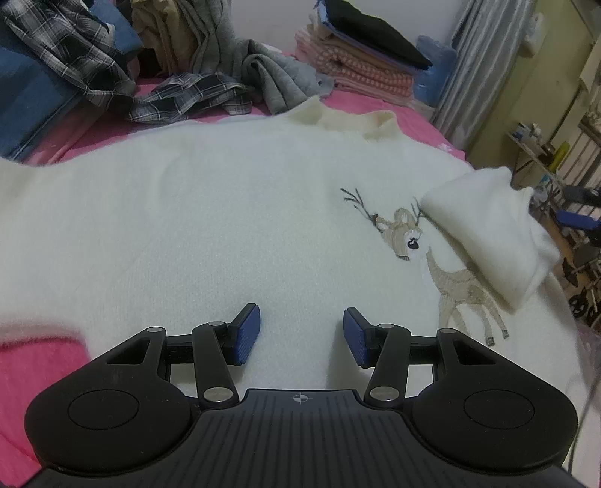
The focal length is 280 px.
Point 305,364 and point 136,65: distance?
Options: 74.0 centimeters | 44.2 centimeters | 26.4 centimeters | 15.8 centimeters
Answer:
44.2 centimeters
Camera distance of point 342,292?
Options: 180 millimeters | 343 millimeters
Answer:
180 millimeters
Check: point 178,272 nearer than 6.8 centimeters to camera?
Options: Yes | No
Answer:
No
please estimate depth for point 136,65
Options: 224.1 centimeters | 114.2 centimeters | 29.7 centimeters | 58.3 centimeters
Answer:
29.7 centimeters
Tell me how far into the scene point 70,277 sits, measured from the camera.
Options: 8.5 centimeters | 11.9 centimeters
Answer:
11.9 centimeters
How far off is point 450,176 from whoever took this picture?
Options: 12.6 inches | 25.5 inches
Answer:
12.6 inches
